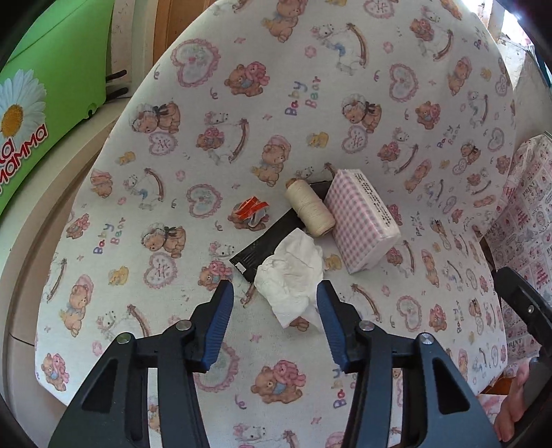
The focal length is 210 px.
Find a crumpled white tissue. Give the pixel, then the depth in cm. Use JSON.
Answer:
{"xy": [293, 276], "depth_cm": 13.5}

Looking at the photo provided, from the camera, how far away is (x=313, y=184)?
0.192m

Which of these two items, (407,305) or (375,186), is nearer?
(407,305)

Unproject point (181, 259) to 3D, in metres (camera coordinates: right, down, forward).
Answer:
(-0.067, 0.021, 0.142)

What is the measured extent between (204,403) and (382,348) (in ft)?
0.338

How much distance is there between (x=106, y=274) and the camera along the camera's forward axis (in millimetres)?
118

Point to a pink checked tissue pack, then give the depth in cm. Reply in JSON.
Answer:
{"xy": [362, 221], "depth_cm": 14.1}

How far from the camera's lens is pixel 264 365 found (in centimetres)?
11.1

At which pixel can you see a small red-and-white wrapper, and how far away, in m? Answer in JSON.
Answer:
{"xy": [252, 212], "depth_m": 0.161}

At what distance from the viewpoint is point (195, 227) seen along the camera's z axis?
16.1 cm

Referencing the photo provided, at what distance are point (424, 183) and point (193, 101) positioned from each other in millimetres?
257

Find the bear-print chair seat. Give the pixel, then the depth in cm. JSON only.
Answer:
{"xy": [173, 276], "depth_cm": 13.3}

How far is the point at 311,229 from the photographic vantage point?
0.170m

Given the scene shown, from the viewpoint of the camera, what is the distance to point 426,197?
22.4 centimetres

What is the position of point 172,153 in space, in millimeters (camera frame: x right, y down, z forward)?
(-87, -65, 157)

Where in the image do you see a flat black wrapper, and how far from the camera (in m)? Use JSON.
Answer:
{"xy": [262, 246], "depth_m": 0.157}

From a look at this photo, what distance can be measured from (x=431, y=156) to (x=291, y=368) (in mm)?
242

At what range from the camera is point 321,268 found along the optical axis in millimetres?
148

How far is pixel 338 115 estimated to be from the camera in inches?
5.95

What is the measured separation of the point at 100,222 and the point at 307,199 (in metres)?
0.183

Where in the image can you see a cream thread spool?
[309,209]

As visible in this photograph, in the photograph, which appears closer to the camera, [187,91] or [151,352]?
[151,352]

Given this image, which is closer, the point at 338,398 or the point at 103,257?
the point at 338,398
